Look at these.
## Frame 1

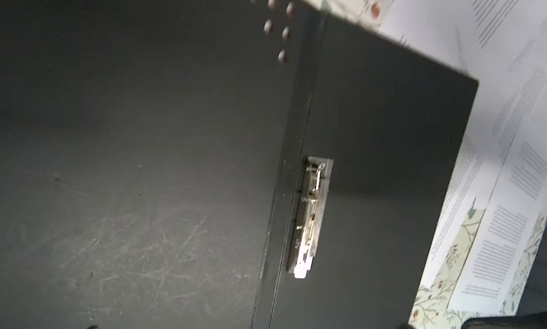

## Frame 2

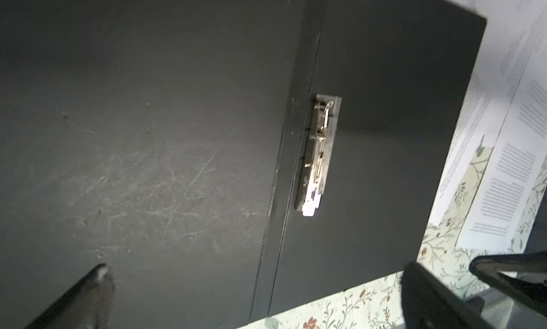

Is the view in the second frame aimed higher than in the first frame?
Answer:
no
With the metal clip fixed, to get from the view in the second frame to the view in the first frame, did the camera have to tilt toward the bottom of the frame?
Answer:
no
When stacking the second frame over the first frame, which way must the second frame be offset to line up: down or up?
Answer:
down
